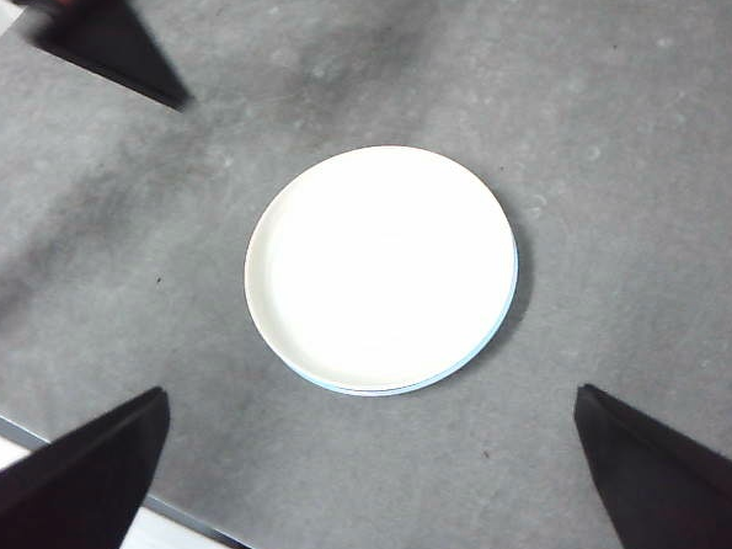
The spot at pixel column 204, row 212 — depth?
Approximately 517 mm.

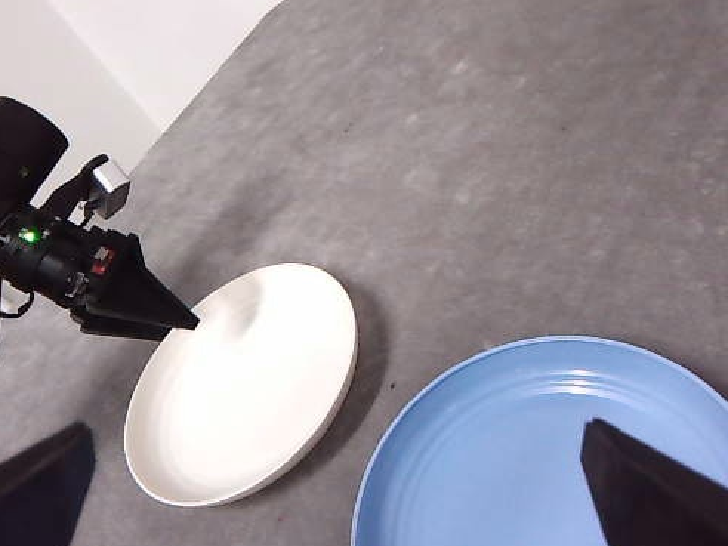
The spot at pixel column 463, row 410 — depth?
Approximately 383 mm.

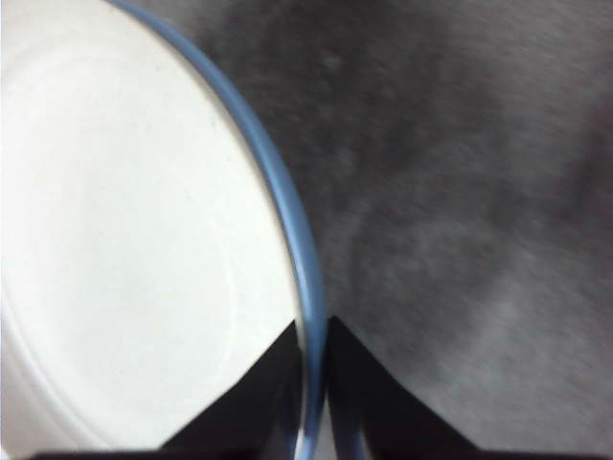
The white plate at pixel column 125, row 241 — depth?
Approximately 179 mm.

